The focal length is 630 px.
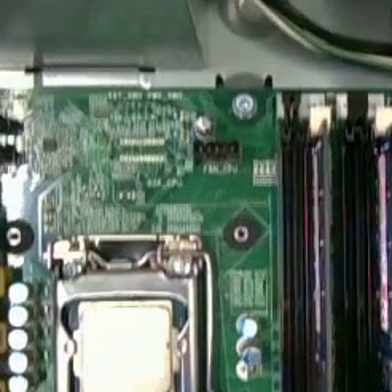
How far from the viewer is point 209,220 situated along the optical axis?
8.44 inches

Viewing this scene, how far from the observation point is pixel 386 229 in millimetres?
191

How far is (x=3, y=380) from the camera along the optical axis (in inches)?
8.37

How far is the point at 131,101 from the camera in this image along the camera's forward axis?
22.1cm

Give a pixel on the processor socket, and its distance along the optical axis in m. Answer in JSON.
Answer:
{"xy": [121, 354], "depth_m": 0.208}

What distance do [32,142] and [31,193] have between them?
0.056 ft

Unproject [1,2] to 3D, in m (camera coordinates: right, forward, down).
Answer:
(-0.049, 0.174, -0.049)

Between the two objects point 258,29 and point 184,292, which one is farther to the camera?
point 258,29

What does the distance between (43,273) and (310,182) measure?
9.3 centimetres

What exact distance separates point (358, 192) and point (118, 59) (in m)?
0.091

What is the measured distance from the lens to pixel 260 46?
22.8 cm

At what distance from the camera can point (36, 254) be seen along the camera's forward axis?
0.716 feet

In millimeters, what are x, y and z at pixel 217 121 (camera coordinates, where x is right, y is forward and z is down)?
(8, 217, -25)

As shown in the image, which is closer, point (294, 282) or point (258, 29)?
point (294, 282)

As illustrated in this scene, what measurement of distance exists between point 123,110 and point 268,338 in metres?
0.091

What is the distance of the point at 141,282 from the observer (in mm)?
210

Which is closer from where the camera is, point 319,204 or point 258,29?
point 319,204

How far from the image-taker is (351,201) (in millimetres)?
203
